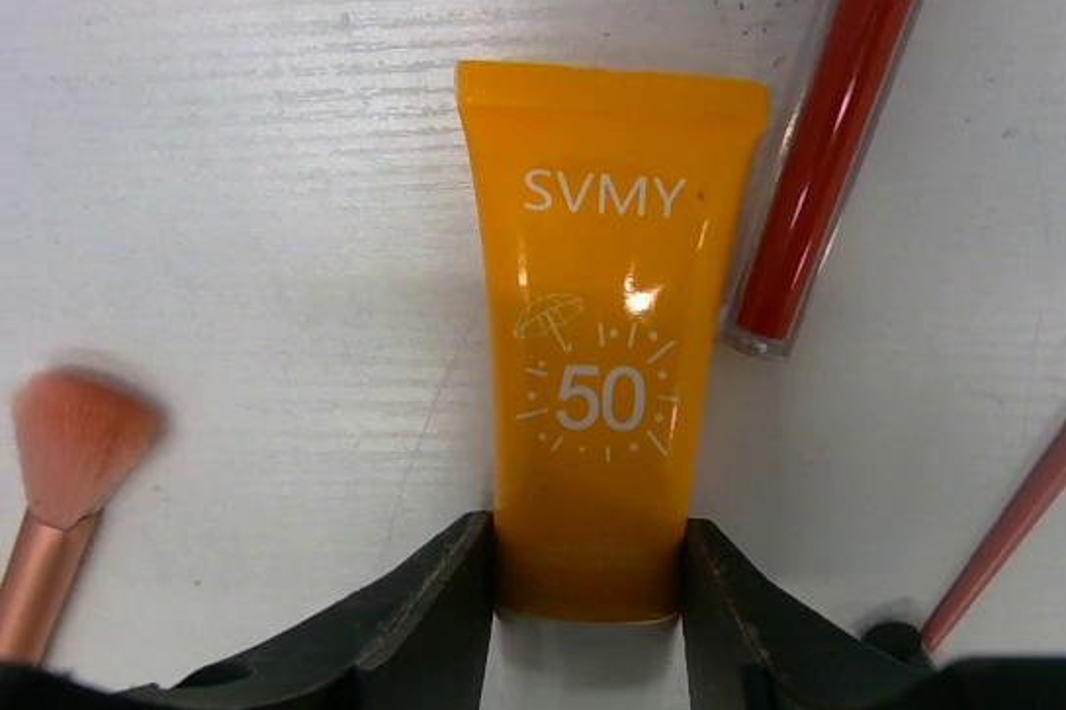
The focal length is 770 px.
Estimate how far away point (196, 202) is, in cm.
12.8
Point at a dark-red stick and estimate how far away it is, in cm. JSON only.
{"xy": [822, 159], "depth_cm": 11.8}
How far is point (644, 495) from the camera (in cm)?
12.8
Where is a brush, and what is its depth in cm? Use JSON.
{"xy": [69, 472], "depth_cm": 14.0}
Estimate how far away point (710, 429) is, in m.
0.144
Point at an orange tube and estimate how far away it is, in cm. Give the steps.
Pixel: (597, 355)
Edges: (571, 621), (613, 71)
Span in pixels = sqrt((613 - 571)**2 + (621 - 71)**2) = 552 px
Actual span ~ 9.0 cm
Distance = focal length * actual span / span in pixels = 770 * 9.0 / 552 = 12.6 cm
